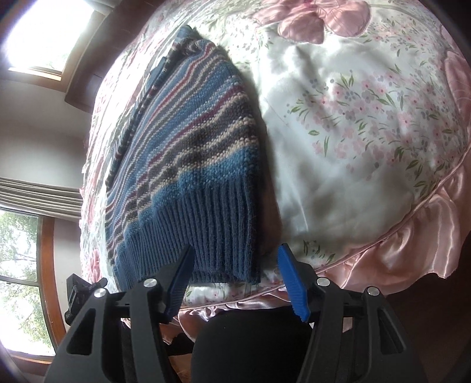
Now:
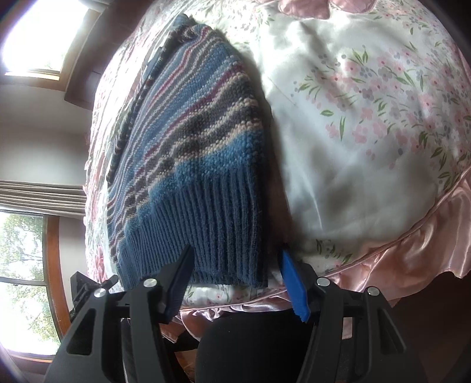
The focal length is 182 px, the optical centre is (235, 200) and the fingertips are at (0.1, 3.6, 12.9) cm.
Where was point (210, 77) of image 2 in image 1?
[213, 94]
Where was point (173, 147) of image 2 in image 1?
[177, 157]
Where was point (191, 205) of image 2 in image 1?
[192, 211]
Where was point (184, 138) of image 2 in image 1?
[188, 149]
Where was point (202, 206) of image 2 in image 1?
[203, 211]
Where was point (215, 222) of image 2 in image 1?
[214, 226]
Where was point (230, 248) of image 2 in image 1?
[227, 248]
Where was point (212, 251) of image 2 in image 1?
[211, 252]
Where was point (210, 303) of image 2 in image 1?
[208, 301]
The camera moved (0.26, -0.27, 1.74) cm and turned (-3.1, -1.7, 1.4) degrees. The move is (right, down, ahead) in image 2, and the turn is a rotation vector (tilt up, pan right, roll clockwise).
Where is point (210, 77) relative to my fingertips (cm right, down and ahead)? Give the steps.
Same point in image 1: (213, 94)
Lens distortion: too large to triangulate
Depth: about 13.9 cm
Right of the camera: about -2.2 cm
Down from the camera: about -11.4 cm
Offset = (right, down, depth) - fingertips = (-2.2, -11.4, 13.9) - (0.1, 3.6, 12.9) = (-2.3, -15.0, 1.0) cm
Would closing now pinch that exact spot? no
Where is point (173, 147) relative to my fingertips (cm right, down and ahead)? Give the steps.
Same point in image 1: (177, 157)
Lens distortion: small
Without the rotation = (177, 157) rotated by (3.1, 1.7, -1.4) degrees = (181, 148)
Parallax in x = 181 - 173 = 8 px, too small to triangulate
Depth: about 16.1 cm
Right of the camera: about -5.9 cm
Down from the camera: about -5.1 cm
Offset = (right, down, depth) - fingertips = (-5.9, -5.1, 16.1) - (0.1, 3.6, 12.9) = (-6.0, -8.7, 3.2) cm
Would closing now pinch that exact spot? no
